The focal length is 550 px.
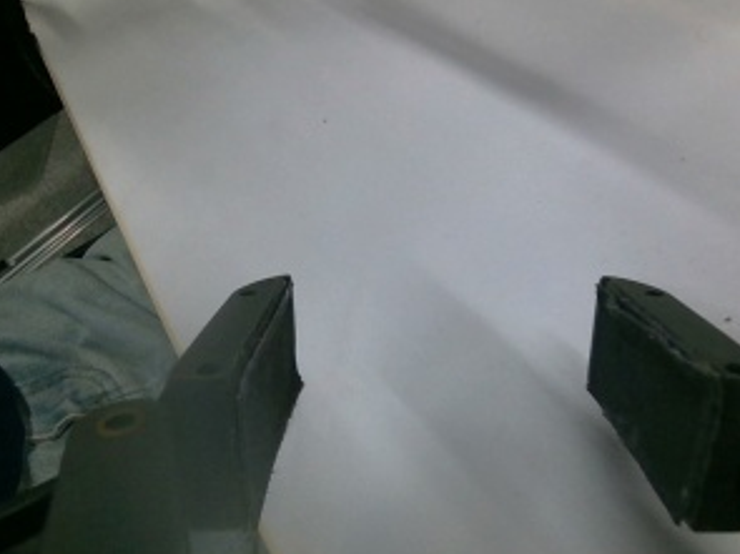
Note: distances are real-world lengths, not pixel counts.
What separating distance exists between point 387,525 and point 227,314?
0.209ft

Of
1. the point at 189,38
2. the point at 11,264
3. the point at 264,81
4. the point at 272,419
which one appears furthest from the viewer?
the point at 11,264

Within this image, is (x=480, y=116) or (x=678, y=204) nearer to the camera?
(x=678, y=204)

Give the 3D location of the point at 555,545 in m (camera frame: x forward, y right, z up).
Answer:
(0.106, 0.037, -0.053)

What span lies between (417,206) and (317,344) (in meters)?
0.049

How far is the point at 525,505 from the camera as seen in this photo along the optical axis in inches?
4.37

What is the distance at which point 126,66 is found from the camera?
25.4 cm

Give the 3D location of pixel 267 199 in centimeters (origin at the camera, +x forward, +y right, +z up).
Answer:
(18.1, -3.3, 2.5)

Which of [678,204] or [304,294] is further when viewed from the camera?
[304,294]

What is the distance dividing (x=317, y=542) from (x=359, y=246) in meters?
0.078

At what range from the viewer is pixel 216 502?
6.9 centimetres

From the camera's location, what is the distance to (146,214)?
0.649 feet

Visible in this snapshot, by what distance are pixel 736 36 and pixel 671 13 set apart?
0.068ft

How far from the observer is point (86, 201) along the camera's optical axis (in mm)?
1320

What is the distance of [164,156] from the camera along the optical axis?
0.692ft

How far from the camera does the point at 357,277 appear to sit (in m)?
0.153

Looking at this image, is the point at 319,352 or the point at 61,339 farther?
the point at 61,339

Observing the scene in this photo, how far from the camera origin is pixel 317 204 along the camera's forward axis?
0.564 ft

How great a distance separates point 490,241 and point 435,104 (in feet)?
0.188

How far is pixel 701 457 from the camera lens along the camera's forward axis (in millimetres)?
66

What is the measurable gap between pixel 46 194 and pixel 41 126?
0.279 m

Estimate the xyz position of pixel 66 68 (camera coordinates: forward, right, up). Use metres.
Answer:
(0.273, -0.148, 0.102)

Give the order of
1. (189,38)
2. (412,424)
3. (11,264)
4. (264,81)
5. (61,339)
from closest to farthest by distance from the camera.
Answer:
(412,424) → (264,81) → (189,38) → (61,339) → (11,264)
